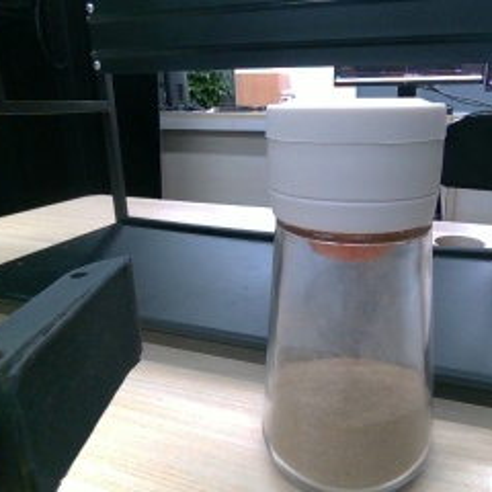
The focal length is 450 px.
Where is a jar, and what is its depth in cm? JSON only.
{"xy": [353, 298], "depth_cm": 14.2}
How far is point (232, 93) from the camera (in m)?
3.865
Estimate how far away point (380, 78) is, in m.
1.858
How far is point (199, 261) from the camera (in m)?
0.390
